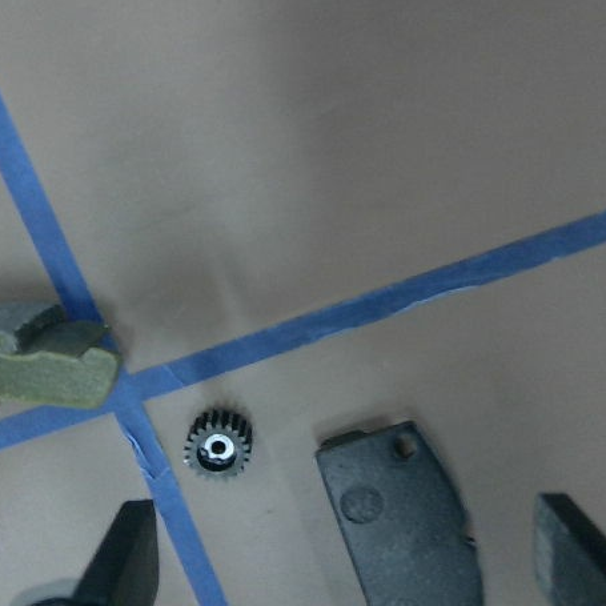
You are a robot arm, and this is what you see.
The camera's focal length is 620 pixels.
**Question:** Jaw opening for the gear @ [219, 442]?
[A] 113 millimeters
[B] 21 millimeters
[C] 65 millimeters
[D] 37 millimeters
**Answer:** [B] 21 millimeters

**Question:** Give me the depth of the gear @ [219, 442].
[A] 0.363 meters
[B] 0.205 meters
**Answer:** [B] 0.205 meters

